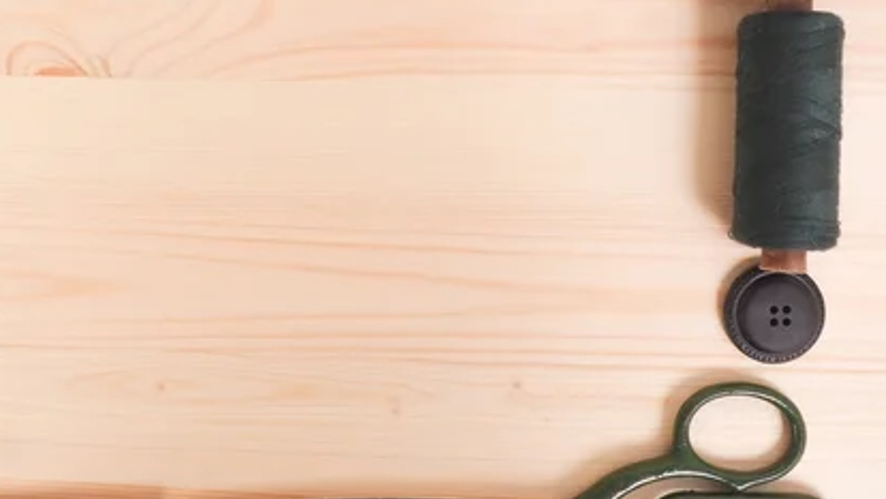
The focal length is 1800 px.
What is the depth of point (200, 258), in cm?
62.1
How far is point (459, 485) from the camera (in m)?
0.616
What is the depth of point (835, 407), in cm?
61.5
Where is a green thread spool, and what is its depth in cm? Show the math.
Position in the image: (788, 131)
Edges: (784, 249), (790, 9)
Span in pixels = sqrt((790 - 784)^2 + (249 - 9)^2) = 240 px
Real span ≈ 7.8 cm
Distance = focal length * real span / span in pixels = 1800 * 7.8 / 240 = 58.5 cm
